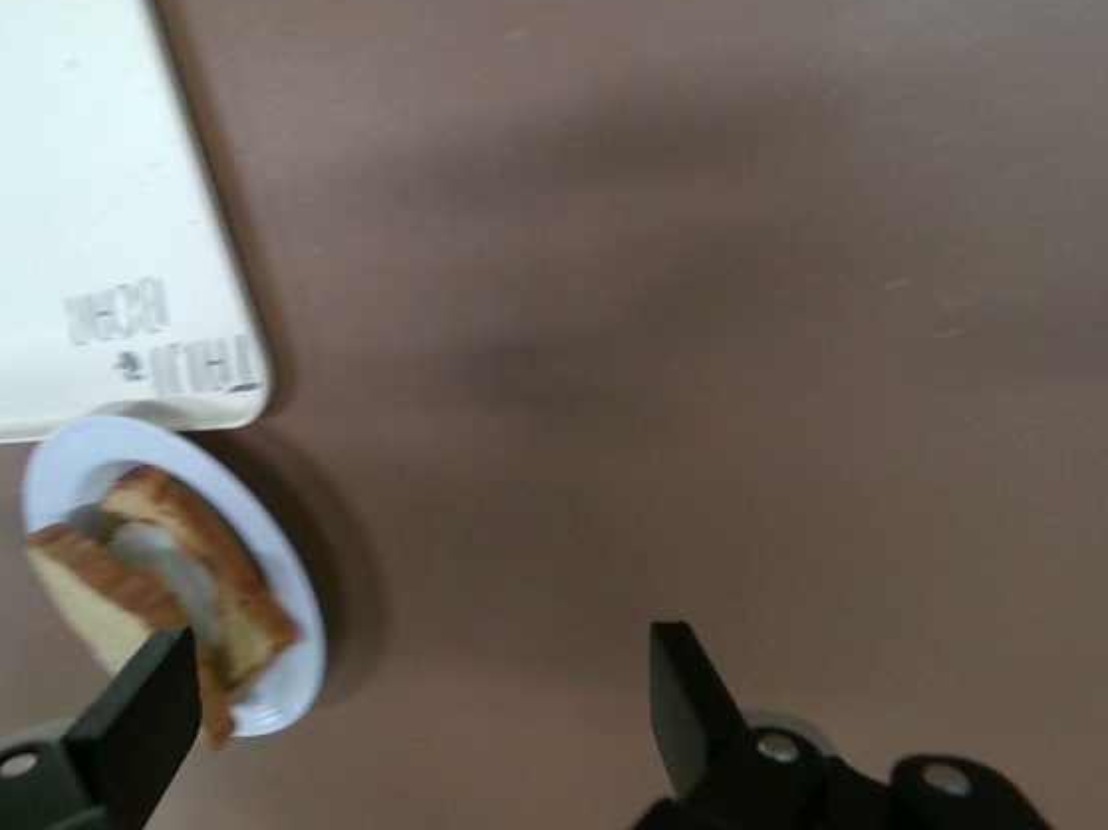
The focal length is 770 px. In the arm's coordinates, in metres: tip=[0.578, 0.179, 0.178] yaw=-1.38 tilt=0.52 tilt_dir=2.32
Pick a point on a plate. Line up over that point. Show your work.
Plate: at (98, 463)
Going straight down, the gripper lands at: (637, 352)
Gap right in the image ≈ -0.300 m
Gap up in the image ≈ -0.103 m
Image right, in the arm's axes = (cos(yaw), sin(yaw)) = (cos(-1.38), sin(-1.38)) = (0.190, -0.982)
Image up, in the arm's axes = (-sin(yaw), cos(yaw)) = (0.982, 0.190)
Move = gap right * image right + gap up * image up = -0.300 * (0.190, -0.982) + (-0.103) * (0.982, 0.190) = (-0.158, 0.275) m
Goal = tip + move = (0.578, 0.179) + (-0.158, 0.275) = (0.420, 0.454) m
Length of the move = sqrt((-0.158)^2 + 0.275^2) = 0.317 m
Lined up before moving (within 0.02 m)? 0.317 >= 0.02, so no
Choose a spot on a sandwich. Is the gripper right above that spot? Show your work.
Sandwich: at (173, 560)
Going straight down, the gripper lands at: (637, 352)
Gap right in the image ≈ -0.235 m
Gap up in the image ≈ -0.142 m
Image right, in the arm's axes = (cos(yaw), sin(yaw)) = (cos(-1.38), sin(-1.38)) = (0.190, -0.982)
Image up, in the arm's axes = (-sin(yaw), cos(yaw)) = (0.982, 0.190)
Move = gap right * image right + gap up * image up = -0.235 * (0.190, -0.982) + (-0.142) * (0.982, 0.190) = (-0.184, 0.204) m
Goal = tip + move = (0.578, 0.179) + (-0.184, 0.204) = (0.394, 0.383) m
Length of the move = sqrt((-0.184)^2 + 0.204^2) = 0.275 m
Lined up (within 0.02 m)? 0.275 >= 0.02, so no
